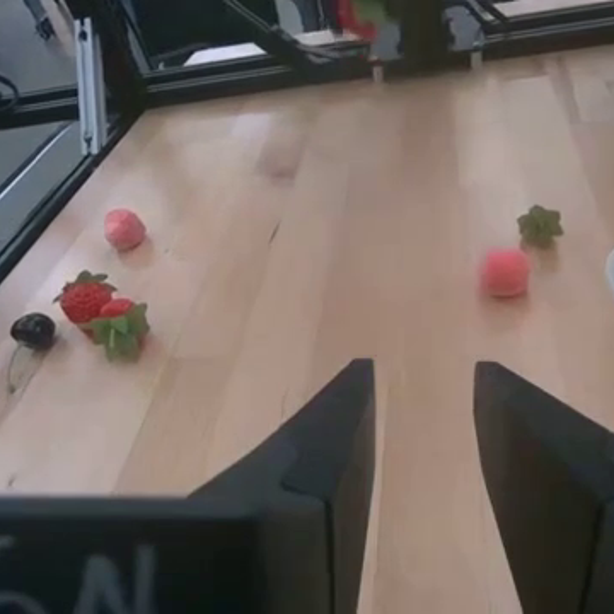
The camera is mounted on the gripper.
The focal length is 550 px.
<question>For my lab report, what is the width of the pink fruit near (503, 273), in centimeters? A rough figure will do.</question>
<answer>3 centimeters or so.</answer>
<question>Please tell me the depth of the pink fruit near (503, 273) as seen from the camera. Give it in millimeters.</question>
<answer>Depth: 328 millimeters.</answer>
